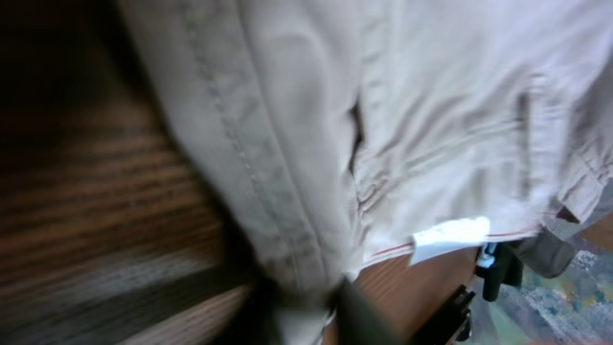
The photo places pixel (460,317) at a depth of 0.39m.
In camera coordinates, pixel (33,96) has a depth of 0.05m.
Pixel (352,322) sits 0.06m from the camera.
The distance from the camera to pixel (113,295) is 0.07m.
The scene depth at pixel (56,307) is 0.06m.
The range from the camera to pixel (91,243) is 0.06m.
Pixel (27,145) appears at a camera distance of 0.05m.
